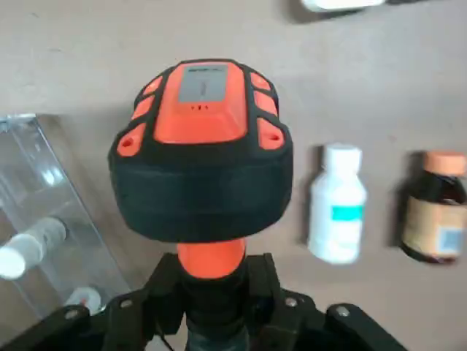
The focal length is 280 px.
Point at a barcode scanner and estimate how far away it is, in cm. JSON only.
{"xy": [201, 145], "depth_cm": 8.0}
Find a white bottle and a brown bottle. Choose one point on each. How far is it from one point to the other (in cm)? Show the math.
White bottle: pixel (335, 205), depth ≈ 23.6 cm
Brown bottle: pixel (435, 208), depth ≈ 24.2 cm
Offset across the image ≈ 9.0 cm
Depth offset = 24.2 - 23.6 = 0.6 cm
Straight-line distance = √(offset across the image² + depth offset²) = √(9.0² + 0.6²) = 9.0 cm
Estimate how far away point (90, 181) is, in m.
0.267
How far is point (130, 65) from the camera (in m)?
0.237
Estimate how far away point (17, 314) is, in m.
0.309
